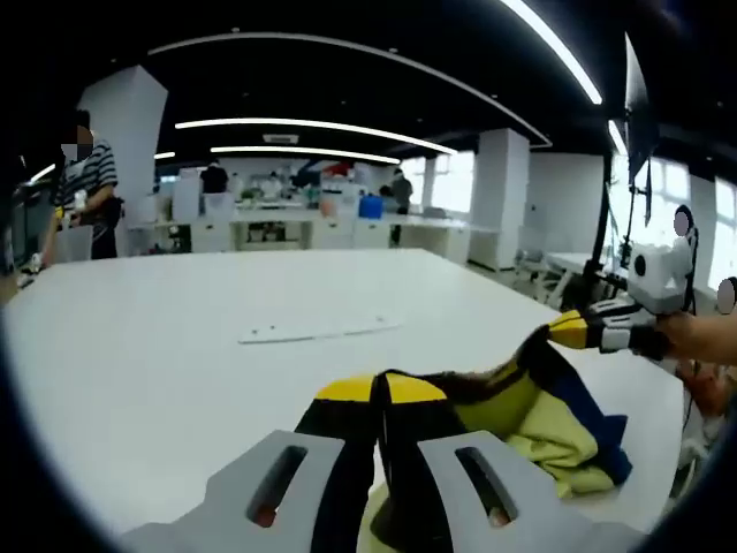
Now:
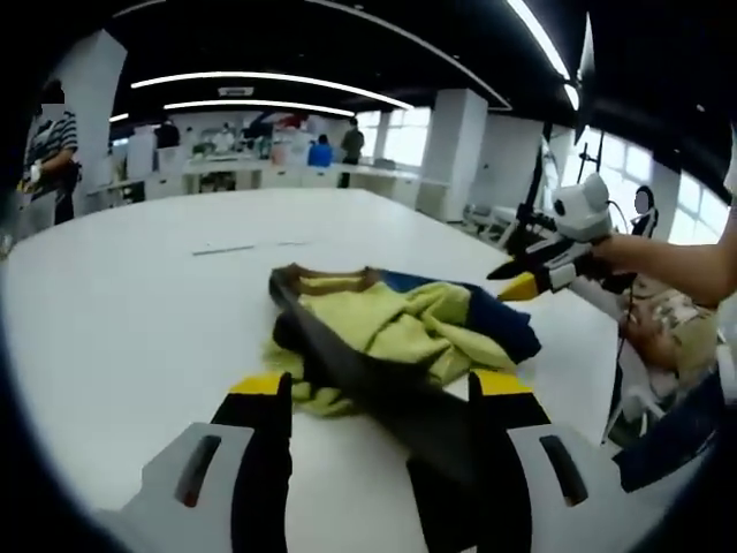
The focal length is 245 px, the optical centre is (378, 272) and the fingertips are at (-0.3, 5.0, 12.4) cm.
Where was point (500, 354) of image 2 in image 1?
[598, 472]
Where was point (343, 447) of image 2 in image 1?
out of view
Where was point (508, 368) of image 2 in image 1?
[607, 489]
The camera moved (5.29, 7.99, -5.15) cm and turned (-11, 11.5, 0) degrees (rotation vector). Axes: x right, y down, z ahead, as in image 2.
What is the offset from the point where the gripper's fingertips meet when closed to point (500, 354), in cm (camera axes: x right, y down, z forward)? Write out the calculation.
In image 1: (598, 472)
Lens distortion: too large to triangulate
Depth by eye ~ 21.0 cm
Right of the camera ~ 11.9 cm
Down from the camera ~ 8.0 cm
Offset = (right, down, depth) - fingertips = (11.9, 8.0, 21.0) - (-0.3, 5.0, 12.4) = (12.2, 3.0, 8.6) cm
Would closing now pinch that exact spot? no
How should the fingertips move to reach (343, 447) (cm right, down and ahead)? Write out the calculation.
In image 1: out of view, so can't triangulate
Depth by eye ~ 14.0 cm
Right of the camera ~ -2.5 cm
Down from the camera ~ 12.4 cm
Offset = (right, down, depth) - fingertips = (-2.5, 12.4, 14.0) - (-0.3, 5.0, 12.4) = (-2.2, 7.4, 1.6) cm
Would closing now pinch that exact spot? no
